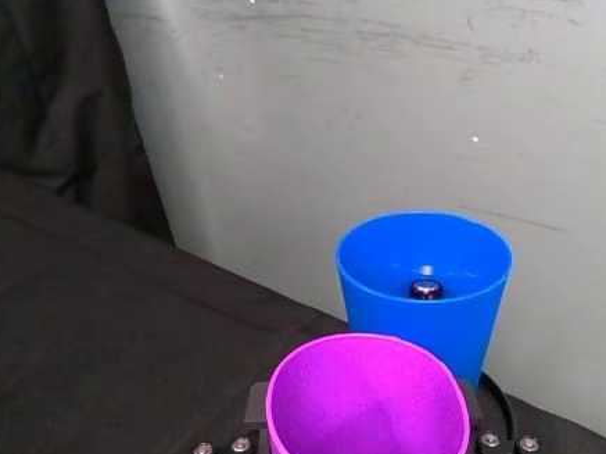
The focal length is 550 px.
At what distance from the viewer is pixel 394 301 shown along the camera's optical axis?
0.588ft

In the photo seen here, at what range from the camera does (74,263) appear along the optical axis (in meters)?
0.544

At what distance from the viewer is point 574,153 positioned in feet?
1.805

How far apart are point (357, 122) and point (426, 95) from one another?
0.111 m

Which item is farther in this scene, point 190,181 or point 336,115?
point 190,181

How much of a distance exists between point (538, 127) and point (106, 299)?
0.458m

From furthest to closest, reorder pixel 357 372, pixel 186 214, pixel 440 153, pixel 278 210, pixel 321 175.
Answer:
pixel 186 214 > pixel 278 210 > pixel 321 175 > pixel 440 153 > pixel 357 372

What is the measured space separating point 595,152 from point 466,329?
0.440 m

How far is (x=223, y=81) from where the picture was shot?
83.2 centimetres

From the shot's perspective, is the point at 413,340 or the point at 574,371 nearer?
the point at 413,340

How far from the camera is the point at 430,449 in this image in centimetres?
15.4

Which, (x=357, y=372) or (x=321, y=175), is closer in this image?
(x=357, y=372)

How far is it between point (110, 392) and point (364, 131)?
0.450 m

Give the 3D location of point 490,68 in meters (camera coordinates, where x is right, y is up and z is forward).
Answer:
(0.197, 0.167, 0.565)

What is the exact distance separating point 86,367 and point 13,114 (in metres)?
0.492

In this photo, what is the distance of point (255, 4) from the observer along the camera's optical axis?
72.3 cm

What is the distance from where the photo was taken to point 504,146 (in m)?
0.594

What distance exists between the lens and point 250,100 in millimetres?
814

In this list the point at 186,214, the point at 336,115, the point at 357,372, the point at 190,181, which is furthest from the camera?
the point at 186,214

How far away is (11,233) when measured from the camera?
23.88 inches

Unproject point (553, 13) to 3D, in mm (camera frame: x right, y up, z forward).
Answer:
(237, 202, 502)

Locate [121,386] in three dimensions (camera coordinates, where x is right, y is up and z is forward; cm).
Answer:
(-13.1, -11.5, 39.9)

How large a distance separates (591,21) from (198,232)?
788 mm
